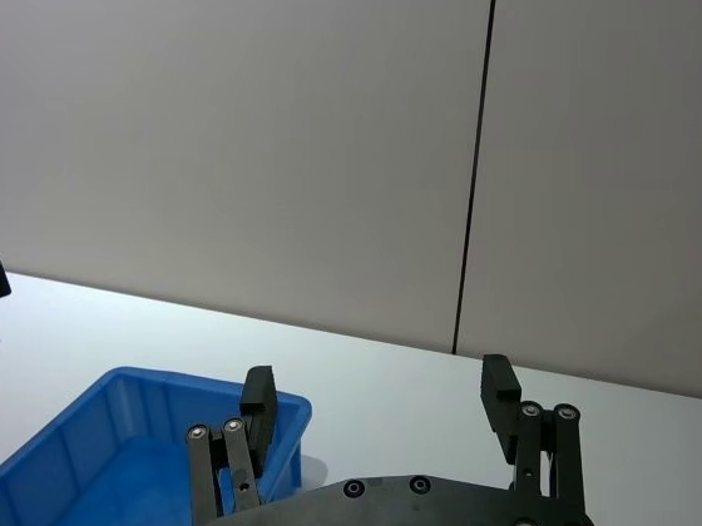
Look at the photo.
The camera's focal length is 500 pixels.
1. Can you tell how far point x=609, y=157 is from the camera? Tell me briefly.
Somewhere near 44.5cm.
2. If I drew a straight line from point x=562, y=190 to point x=577, y=104, how long would it be? Tell me briefly.
Approximately 8.1cm.
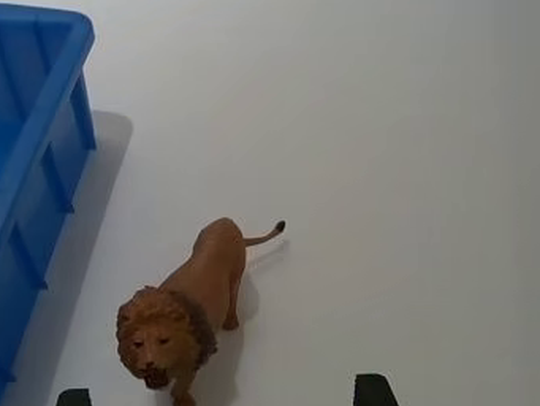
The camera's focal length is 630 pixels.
3. Can you tell how far point x=517, y=284 is from the camera? Tell me briefly.
Somewhere near 30.2cm.
4. If I drew a straight line from point x=498, y=46 to point x=284, y=54, how long would it be? Tell me briefly.
Approximately 13.8cm.
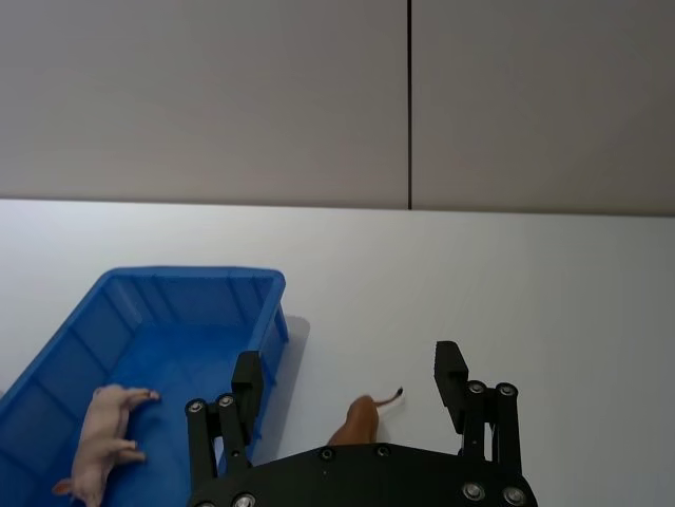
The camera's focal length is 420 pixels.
5. Can you tell how far point x=554, y=189 is from the camera? Tell me briefly.
Somewhere near 48.9cm.
6. If I drew a straight line from point x=291, y=296 to point x=297, y=322, how long would it be? Tell me briefly.
Approximately 3.8cm.
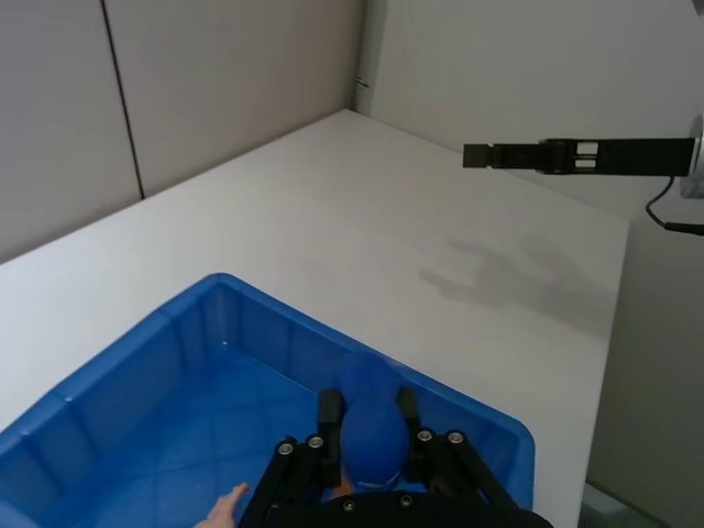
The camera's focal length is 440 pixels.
7. Can you tell how far point x=113, y=318 is from the camera? Tell me briefly.
Somewhere near 36.3cm.
8. If I drew a straight line from point x=351, y=371 to point x=66, y=305, how long would it be? Tell me briefly.
Approximately 30.7cm.
